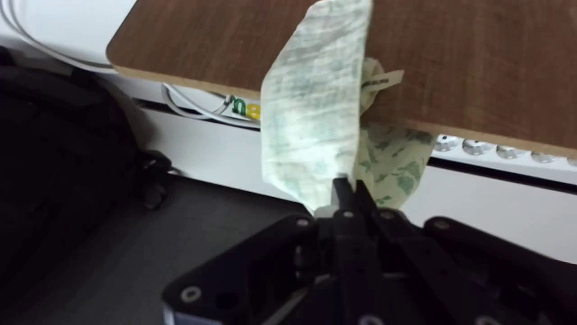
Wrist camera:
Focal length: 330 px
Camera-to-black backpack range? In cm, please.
around 54.2 centimetres
